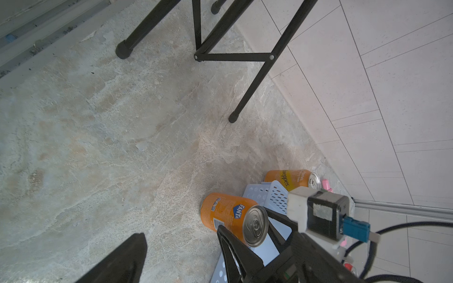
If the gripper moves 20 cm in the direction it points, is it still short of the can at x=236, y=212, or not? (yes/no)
no
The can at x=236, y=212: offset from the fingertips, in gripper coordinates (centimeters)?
right by 2.4, down by 8.8, forward by 9.8
